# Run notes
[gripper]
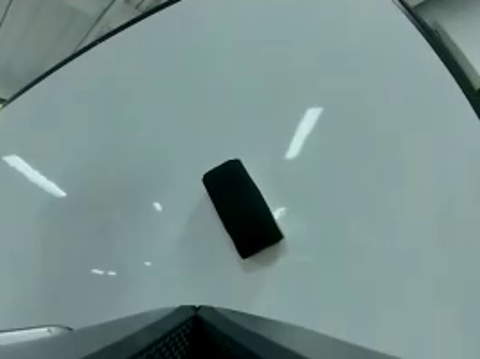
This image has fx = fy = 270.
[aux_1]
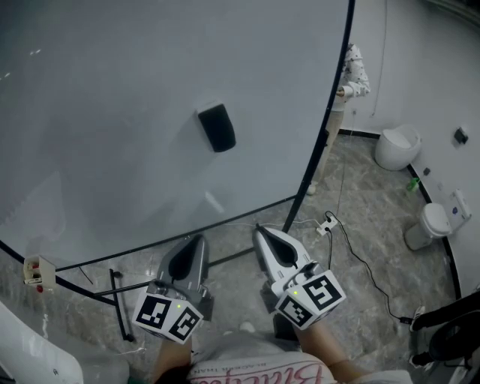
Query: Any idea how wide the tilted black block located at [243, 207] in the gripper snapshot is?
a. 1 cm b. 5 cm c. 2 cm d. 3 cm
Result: b. 5 cm
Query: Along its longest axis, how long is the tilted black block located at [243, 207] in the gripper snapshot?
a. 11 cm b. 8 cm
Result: a. 11 cm
